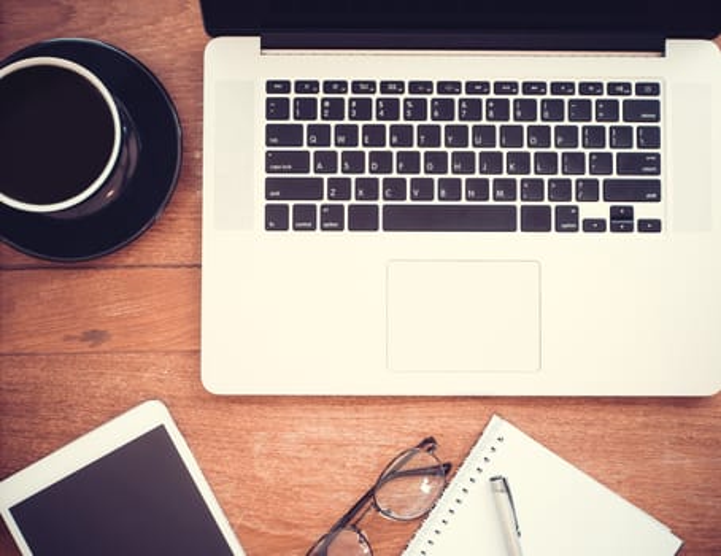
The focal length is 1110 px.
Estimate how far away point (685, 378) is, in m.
0.767
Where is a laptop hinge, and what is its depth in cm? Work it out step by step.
Location: (464, 42)
Opposite edges: (261, 38), (664, 42)
Size in pixels = sqrt((664 - 261)**2 + (42 - 38)**2) = 403 px
Physical size ~ 28.0 cm
Distance = focal length * physical size / size in pixels = 1110 * 28.0 / 403 = 77.1 cm
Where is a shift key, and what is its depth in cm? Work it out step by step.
Location: (632, 191)
Opposite edges: (604, 189), (659, 191)
Size in pixels = sqrt((659 - 604)**2 + (191 - 189)**2) = 55 px
Physical size ~ 3.8 cm
Distance = focal length * physical size / size in pixels = 1110 * 3.8 / 55 = 76.7 cm
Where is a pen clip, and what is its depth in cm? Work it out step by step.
Location: (510, 498)
Opposite edges: (497, 475), (520, 536)
Size in pixels = sqrt((520 - 497)**2 + (536 - 475)**2) = 65 px
Physical size ~ 4.5 cm
Distance = focal length * physical size / size in pixels = 1110 * 4.5 / 65 = 76.8 cm
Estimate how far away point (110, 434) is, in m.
0.784
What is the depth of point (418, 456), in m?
0.791
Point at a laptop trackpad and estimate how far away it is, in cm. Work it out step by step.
Location: (464, 315)
Opposite edges: (388, 315), (539, 316)
Size in pixels = sqrt((539 - 388)**2 + (316 - 315)**2) = 151 px
Physical size ~ 10.4 cm
Distance = focal length * physical size / size in pixels = 1110 * 10.4 / 151 = 76.5 cm
